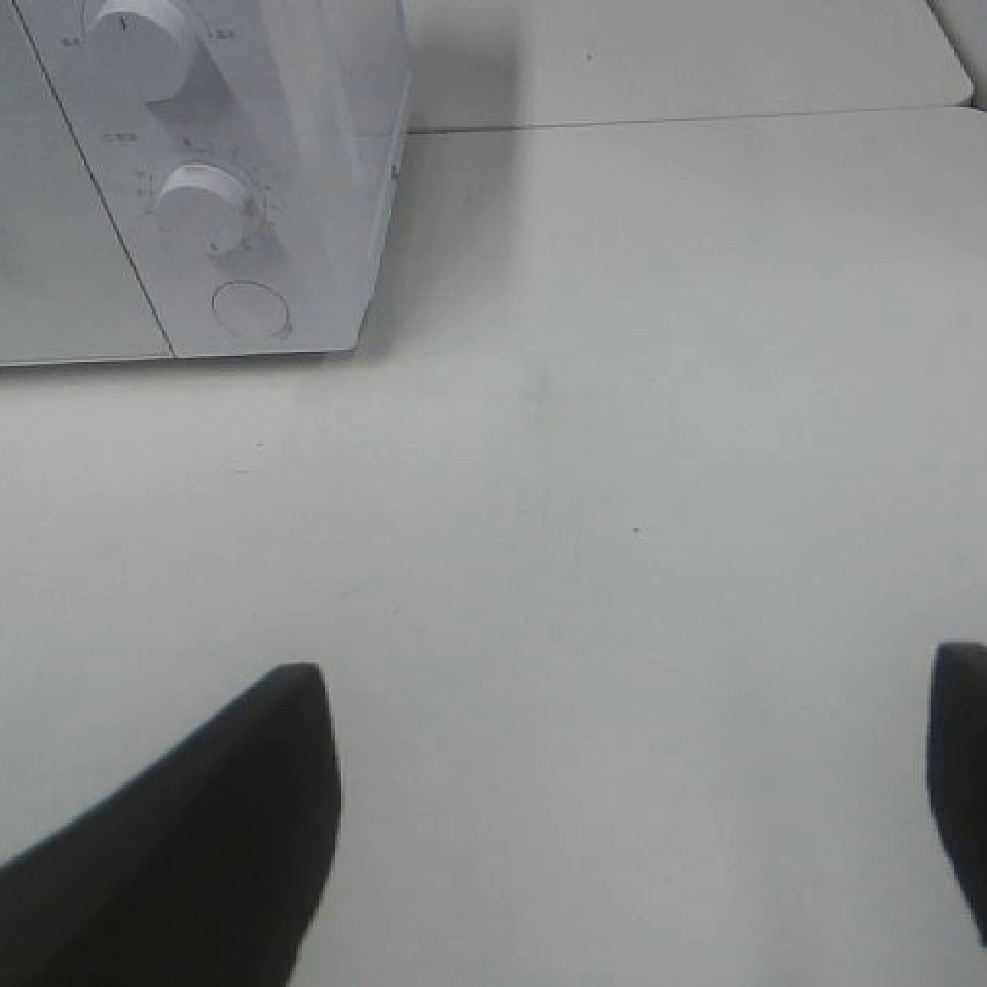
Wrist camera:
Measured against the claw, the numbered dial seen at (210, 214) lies left.
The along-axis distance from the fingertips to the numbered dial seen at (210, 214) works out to 35.3 centimeters.
